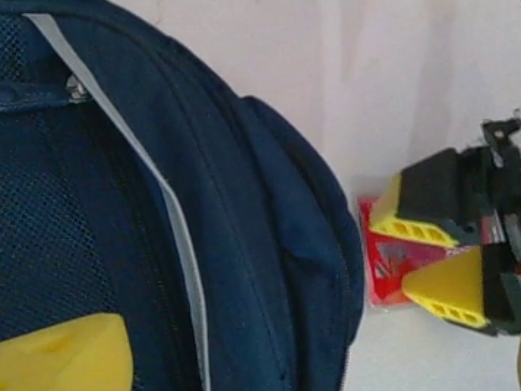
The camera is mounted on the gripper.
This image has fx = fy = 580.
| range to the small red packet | 0.41 m. |
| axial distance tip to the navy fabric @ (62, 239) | 0.10 m. |
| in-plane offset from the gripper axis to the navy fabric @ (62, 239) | Left by 0.10 m / down by 0.06 m. |
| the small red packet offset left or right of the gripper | Right by 0.05 m. |
